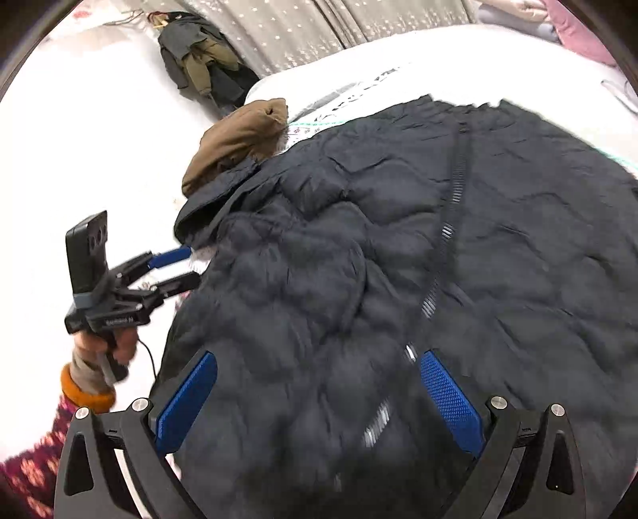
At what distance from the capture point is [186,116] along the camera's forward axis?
1269mm

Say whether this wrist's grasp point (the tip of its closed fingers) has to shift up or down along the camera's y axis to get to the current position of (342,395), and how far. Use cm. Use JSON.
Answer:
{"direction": "down", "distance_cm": 4.5}

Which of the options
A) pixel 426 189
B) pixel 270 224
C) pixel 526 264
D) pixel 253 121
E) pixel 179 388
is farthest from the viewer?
pixel 253 121

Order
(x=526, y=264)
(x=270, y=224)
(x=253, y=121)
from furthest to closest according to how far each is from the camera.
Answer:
(x=253, y=121)
(x=270, y=224)
(x=526, y=264)

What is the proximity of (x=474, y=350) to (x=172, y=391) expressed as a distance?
0.173 m

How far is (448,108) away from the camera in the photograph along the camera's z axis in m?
0.238

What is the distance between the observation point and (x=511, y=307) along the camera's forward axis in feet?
0.443

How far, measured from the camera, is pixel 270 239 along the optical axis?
0.899 ft

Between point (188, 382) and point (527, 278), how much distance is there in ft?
0.709

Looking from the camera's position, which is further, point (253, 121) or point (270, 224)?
point (253, 121)

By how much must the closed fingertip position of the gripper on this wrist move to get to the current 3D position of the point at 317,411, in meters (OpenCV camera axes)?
(-0.002, 0.056, 0.027)

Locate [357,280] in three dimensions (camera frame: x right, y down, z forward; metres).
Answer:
(0.032, 0.000, 0.201)

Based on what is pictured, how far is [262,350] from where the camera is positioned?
0.655 feet

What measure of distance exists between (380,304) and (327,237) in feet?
0.297

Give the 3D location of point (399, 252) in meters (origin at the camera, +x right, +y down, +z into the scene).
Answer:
(0.068, -0.023, 0.197)

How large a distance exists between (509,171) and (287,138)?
0.395 meters

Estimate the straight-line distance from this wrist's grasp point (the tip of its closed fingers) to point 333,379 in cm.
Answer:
5.2

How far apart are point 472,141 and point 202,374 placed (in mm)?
305

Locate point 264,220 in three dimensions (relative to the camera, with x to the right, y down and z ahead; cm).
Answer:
(-6.7, -7.3, 28.7)

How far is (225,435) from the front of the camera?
0.163 meters

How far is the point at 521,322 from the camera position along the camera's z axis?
127 mm

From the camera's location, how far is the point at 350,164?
0.829 ft

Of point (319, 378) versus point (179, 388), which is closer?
point (179, 388)

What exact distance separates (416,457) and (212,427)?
0.167 meters

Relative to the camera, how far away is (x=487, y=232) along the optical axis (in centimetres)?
15.8

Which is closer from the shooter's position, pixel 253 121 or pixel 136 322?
pixel 136 322

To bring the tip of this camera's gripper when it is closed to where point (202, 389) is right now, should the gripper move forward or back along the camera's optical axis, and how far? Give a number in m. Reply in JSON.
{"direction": "back", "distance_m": 0.038}
